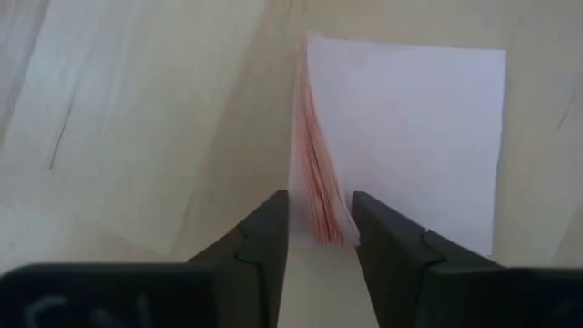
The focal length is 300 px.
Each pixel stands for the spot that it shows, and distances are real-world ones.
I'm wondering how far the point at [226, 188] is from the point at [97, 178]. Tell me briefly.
Approximately 6.0 centimeters.
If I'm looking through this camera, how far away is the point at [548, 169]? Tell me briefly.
Maybe 10.9 centimeters.
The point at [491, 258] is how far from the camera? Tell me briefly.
Close to 11.3 centimeters.
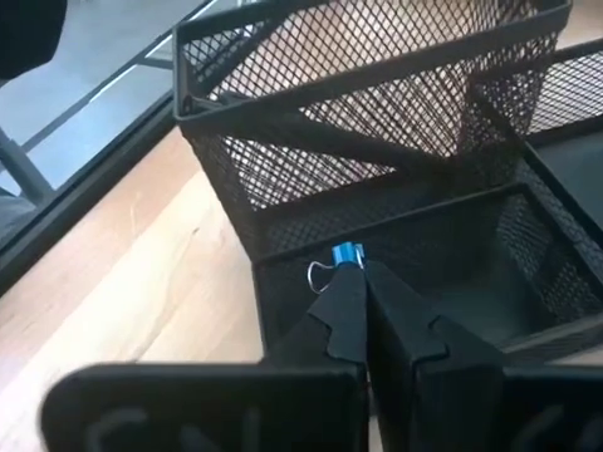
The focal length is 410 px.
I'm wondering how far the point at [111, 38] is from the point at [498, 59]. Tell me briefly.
Approximately 275.9 centimeters.
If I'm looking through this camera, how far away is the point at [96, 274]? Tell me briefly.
Maybe 20.5 centimeters.
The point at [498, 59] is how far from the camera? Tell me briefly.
Close to 11.0 centimeters.
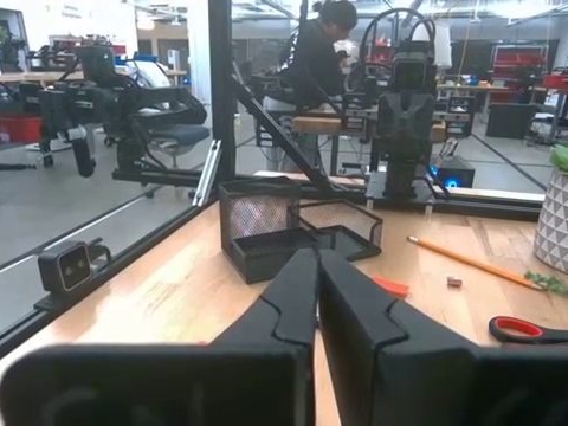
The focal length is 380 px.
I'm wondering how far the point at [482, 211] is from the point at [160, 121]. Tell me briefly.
Approximately 68.7 centimeters.
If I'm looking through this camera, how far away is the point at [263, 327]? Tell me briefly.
Maybe 6.4 centimeters.
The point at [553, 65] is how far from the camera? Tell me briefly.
Close to 442.7 centimeters.
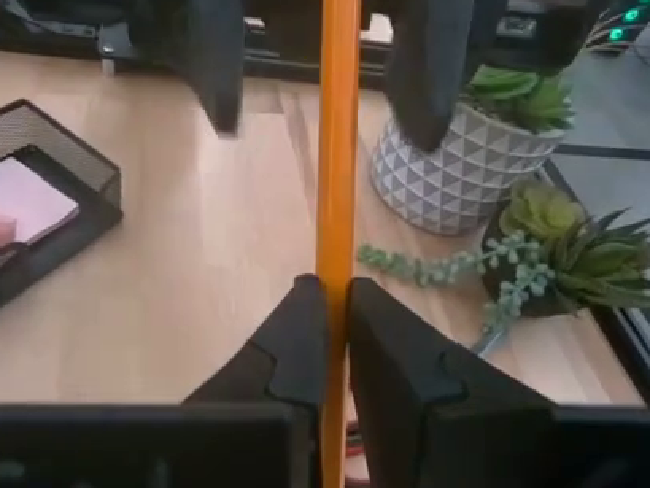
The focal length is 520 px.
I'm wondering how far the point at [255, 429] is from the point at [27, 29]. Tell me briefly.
Approximately 54.2 centimeters.
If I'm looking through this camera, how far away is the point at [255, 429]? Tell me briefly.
Maybe 3.5 centimeters.
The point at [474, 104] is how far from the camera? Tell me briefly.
Close to 39.3 centimeters.
